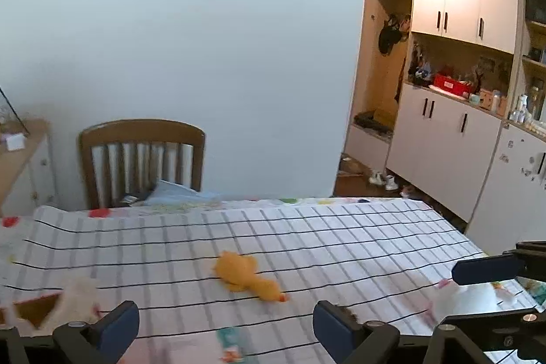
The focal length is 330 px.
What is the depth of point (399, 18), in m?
2.386
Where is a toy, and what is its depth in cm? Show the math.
Location: (245, 275)
Endpoints: (214, 265), (278, 284)
Size in pixels = sqrt((278 - 214)**2 + (284 - 265)**2) = 67 px
Physical size ~ 9.5 cm
Distance from the camera = focal length * physical size / size in pixels = 330 * 9.5 / 67 = 46.8 cm
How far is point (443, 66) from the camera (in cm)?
209.6
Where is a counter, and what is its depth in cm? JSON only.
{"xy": [18, 162], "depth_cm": 76.0}
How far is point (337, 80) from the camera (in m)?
1.306
